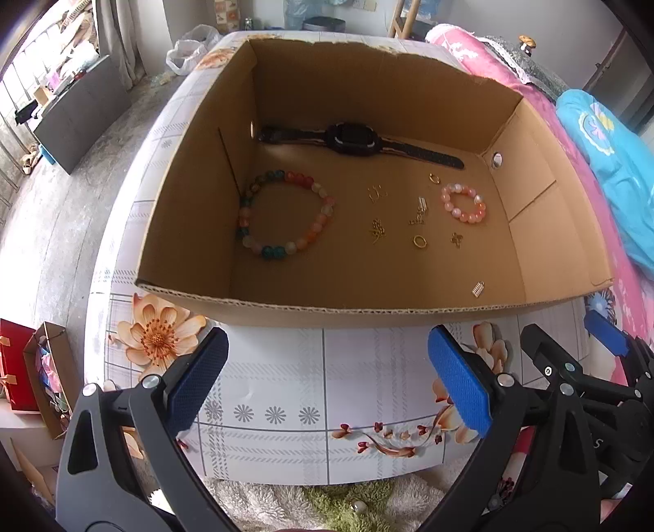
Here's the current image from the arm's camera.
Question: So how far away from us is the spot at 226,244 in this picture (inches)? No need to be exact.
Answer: 7 inches

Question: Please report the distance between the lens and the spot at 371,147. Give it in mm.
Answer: 235 millimeters

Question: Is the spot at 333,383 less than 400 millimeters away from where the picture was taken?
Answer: yes

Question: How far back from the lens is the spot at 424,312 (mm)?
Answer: 83 millimeters

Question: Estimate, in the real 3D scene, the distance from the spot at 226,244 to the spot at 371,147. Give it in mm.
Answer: 168 millimeters

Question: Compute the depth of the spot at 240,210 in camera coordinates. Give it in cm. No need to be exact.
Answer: 20 centimeters

